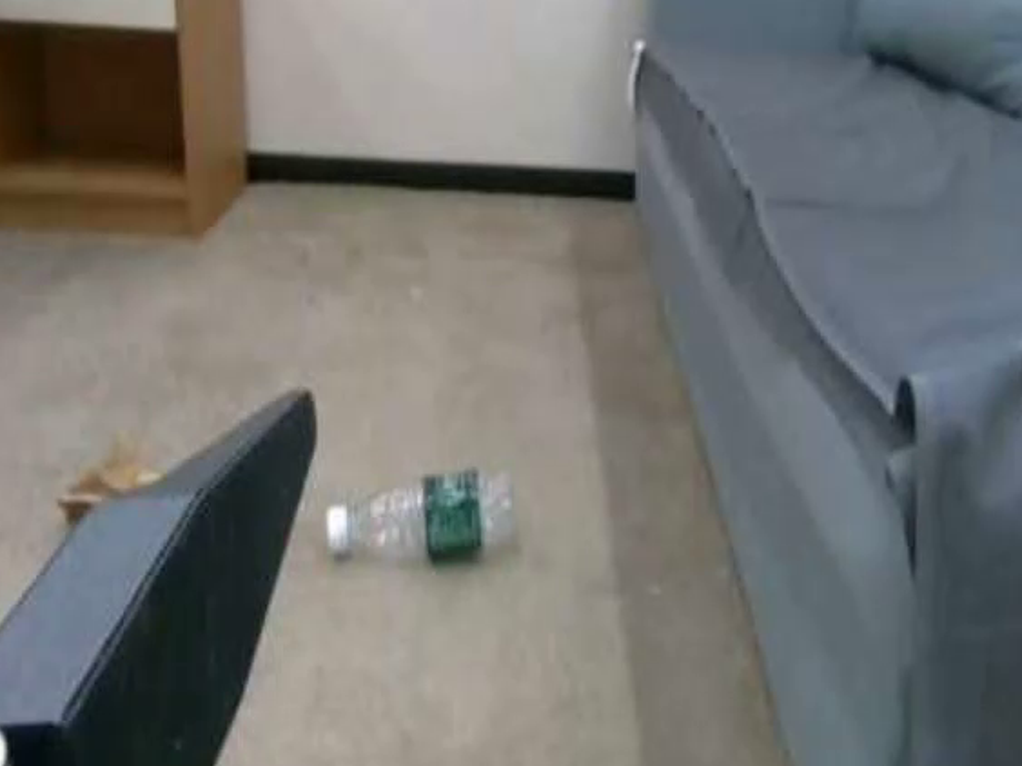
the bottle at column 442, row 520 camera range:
86 cm.
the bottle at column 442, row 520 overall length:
18 cm.
